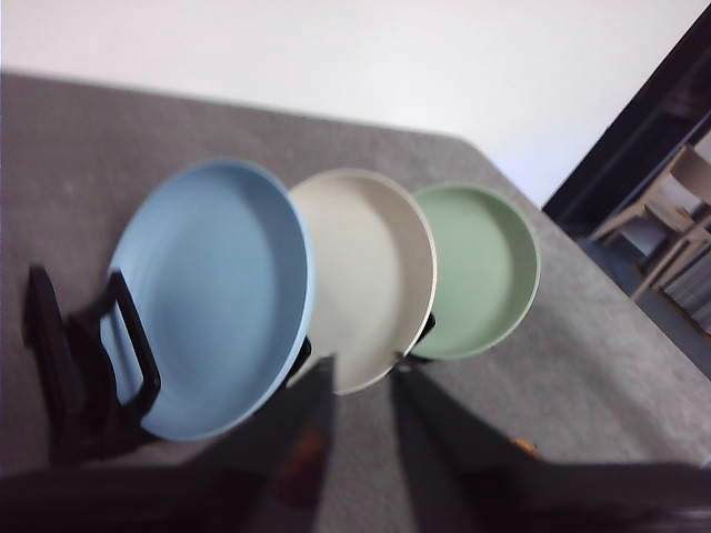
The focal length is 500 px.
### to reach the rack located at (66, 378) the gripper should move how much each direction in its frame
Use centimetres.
left: 18.2; down: 10.0; forward: 15.1

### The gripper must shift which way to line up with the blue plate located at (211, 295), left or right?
left

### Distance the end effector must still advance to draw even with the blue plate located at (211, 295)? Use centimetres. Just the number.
24.1

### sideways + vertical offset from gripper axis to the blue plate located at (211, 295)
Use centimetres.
left: 11.7; down: 8.5

